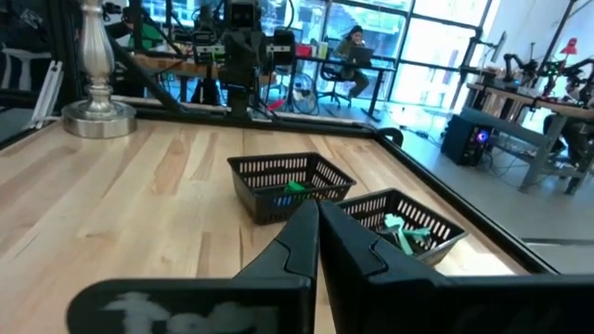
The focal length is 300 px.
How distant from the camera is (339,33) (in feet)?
12.459

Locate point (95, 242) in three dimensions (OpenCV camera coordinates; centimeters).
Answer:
(-21.1, 8.0, 31.6)

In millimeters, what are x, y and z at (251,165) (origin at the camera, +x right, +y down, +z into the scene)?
(-65, -1, 452)

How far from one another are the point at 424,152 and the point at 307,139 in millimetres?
3168

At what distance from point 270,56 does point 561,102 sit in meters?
3.234

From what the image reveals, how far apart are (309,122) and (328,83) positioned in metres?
3.290

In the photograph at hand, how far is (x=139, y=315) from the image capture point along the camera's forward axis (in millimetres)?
34

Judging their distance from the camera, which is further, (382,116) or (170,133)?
(382,116)

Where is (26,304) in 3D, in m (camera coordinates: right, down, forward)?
(-0.217, 0.112, 0.242)

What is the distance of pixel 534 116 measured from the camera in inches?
124.99

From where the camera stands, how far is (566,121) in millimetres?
3028

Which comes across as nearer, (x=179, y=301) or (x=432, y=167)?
(x=179, y=301)

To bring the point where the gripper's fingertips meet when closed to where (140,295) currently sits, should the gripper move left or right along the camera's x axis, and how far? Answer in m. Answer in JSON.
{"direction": "left", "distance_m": 0.028}

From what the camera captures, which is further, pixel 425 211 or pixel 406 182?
pixel 406 182

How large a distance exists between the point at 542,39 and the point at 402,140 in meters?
3.696

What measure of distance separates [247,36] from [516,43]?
13.538 ft

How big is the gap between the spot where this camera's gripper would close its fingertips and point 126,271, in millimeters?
262

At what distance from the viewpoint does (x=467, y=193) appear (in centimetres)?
265.9

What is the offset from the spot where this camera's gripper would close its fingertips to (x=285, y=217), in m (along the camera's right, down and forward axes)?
(-0.024, 0.049, 0.292)

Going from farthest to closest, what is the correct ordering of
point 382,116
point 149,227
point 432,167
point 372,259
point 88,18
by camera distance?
point 382,116, point 432,167, point 88,18, point 149,227, point 372,259

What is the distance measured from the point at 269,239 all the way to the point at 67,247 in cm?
21.0

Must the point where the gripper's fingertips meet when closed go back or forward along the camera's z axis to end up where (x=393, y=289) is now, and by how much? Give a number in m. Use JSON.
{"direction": "back", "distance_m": 0.059}

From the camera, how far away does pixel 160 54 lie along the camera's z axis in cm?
165.6

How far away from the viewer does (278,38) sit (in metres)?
0.559

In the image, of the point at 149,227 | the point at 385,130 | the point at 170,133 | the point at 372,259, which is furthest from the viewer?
the point at 385,130

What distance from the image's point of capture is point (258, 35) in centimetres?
52.3

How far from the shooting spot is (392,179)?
1.931 ft
